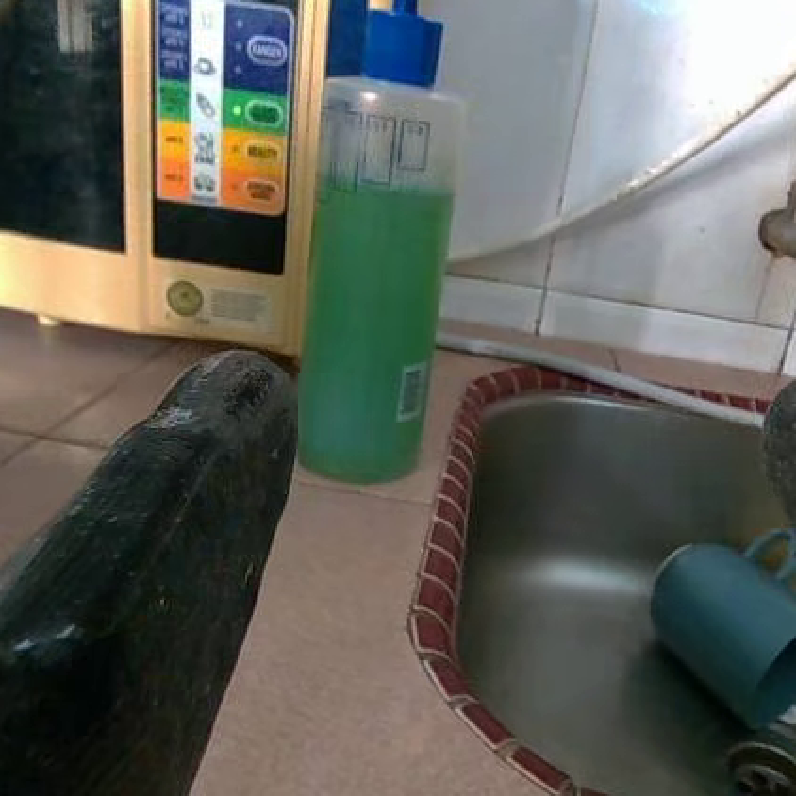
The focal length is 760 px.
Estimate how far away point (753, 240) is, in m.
0.56
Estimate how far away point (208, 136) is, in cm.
37.7
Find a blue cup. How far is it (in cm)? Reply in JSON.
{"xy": [757, 640], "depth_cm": 43.0}
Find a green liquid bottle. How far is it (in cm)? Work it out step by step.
Position in the image: (393, 131)
Edges: (313, 229), (448, 240)
Apparent span = sqrt((448 - 313)^2 + (240 - 229)^2) = 135 px
Actual span ≈ 5.6 cm
Distance = focal length * actual span / apparent span = 760 * 5.6 / 135 = 31.5 cm
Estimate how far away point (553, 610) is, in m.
0.52
